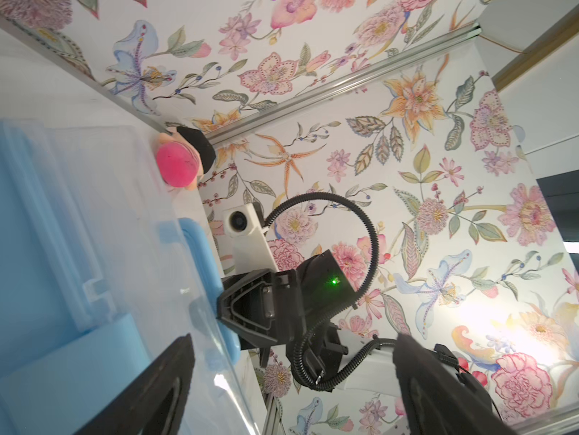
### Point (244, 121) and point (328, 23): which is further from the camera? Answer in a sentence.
Point (244, 121) is the more distant one.

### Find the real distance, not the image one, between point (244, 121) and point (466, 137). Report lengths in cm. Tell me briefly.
68 cm

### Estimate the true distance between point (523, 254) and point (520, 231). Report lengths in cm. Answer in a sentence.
It's about 6 cm.

